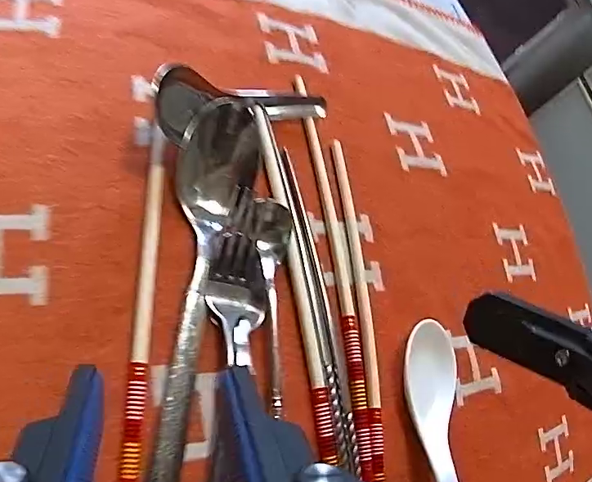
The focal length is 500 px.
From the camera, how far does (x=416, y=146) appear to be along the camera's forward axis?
0.34m

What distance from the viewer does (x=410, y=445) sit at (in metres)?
0.24

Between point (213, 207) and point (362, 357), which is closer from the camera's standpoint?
point (213, 207)

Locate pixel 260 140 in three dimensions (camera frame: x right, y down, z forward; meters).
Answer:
(-0.016, -0.049, 0.242)

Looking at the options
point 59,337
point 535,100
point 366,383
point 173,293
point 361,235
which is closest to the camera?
point 59,337

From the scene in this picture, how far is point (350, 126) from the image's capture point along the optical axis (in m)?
0.31

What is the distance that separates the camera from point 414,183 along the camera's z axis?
32.5 centimetres

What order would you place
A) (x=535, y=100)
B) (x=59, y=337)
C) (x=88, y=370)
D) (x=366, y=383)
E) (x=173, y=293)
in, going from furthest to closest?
(x=535, y=100)
(x=366, y=383)
(x=173, y=293)
(x=59, y=337)
(x=88, y=370)

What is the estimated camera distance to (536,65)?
0.80 m

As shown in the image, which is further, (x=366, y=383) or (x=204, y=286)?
(x=366, y=383)

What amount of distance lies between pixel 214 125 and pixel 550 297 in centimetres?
30.1

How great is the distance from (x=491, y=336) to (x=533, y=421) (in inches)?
7.80

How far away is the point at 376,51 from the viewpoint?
372 mm

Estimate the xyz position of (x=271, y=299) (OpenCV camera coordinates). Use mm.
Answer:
(-11, 27, 228)

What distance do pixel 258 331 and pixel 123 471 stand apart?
8.6cm

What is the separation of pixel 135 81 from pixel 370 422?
209 millimetres

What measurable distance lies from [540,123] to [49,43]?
0.82 m

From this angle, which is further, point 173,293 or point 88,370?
point 173,293

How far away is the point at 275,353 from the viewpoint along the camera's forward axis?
0.721 feet

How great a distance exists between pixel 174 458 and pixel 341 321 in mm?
107

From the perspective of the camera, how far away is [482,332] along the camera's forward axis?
16.4cm

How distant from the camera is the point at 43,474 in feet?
0.23

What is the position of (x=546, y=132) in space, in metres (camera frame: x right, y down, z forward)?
(0.457, -0.187, 0.802)
